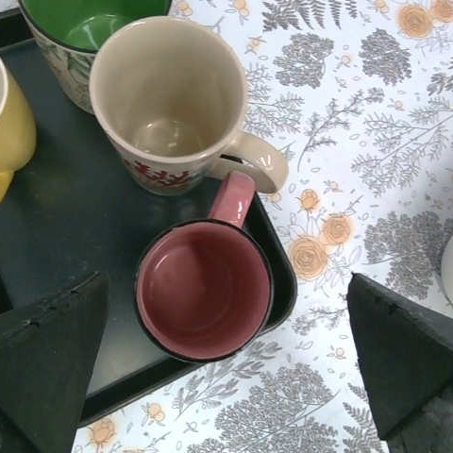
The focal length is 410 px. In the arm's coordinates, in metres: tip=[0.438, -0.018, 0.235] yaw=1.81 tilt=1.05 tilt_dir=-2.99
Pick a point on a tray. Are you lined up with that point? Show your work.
Tray: pixel (75, 224)
Spot straight below the gripper: (190, 293)
Offset right in the picture: about -0.101 m
Offset up in the picture: about 0.058 m
Picture right, in the arm's axes = (cos(yaw), sin(yaw)) = (cos(1.81), sin(1.81)) = (-0.237, 0.972)
Picture up, in the arm's axes = (-sin(yaw), cos(yaw)) = (-0.972, -0.237)
Move = offset right * picture right + offset up * picture up = -0.101 * (-0.237, 0.972) + 0.058 * (-0.972, -0.237) = (-0.032, -0.112) m
Goal = tip + move = (0.438, -0.018) + (-0.032, -0.112) = (0.406, -0.130) m
Distance to move = sqrt((-0.032)^2 + (-0.112)^2) = 0.116 m
Lined up (within 0.02 m)? 0.116 >= 0.02, so no
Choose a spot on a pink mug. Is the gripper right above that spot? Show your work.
Pink mug: pixel (203, 280)
Spot straight below the gripper: (190, 293)
Offset right in the picture: about 0.011 m
Offset up in the picture: about 0.011 m
Picture right, in the arm's axes = (cos(yaw), sin(yaw)) = (cos(1.81), sin(1.81)) = (-0.237, 0.972)
Picture up, in the arm's axes = (-sin(yaw), cos(yaw)) = (-0.972, -0.237)
Move = offset right * picture right + offset up * picture up = 0.011 * (-0.237, 0.972) + 0.011 * (-0.972, -0.237) = (-0.013, 0.008) m
Goal = tip + move = (0.438, -0.018) + (-0.013, 0.008) = (0.425, -0.010) m
Distance to move = sqrt((-0.013)^2 + 0.008^2) = 0.015 m
Lined up (within 0.02 m)? 0.015 < 0.02, so yes
